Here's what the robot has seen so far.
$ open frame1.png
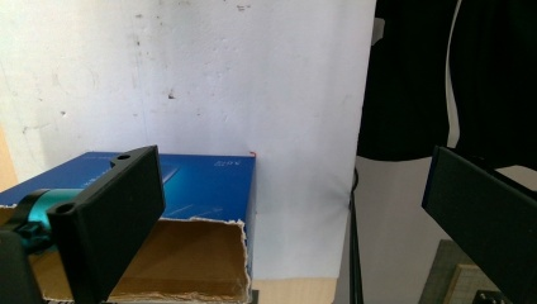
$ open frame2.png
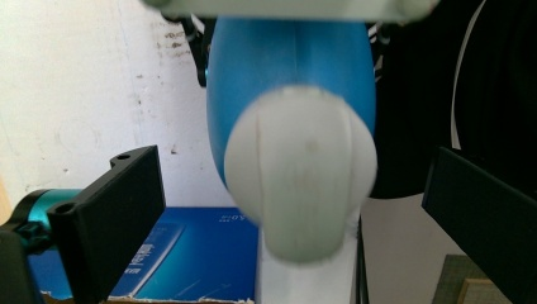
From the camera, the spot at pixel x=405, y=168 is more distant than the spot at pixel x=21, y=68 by 10.3 centimeters.
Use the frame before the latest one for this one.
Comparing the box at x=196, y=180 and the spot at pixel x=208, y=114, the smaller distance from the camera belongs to the box at x=196, y=180.
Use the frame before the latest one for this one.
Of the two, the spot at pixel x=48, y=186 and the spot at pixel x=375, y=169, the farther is the spot at pixel x=375, y=169.
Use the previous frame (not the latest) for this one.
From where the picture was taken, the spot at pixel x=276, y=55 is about 34.7 centimeters away.
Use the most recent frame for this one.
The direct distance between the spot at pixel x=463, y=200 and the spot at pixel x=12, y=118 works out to 47.4 centimeters.
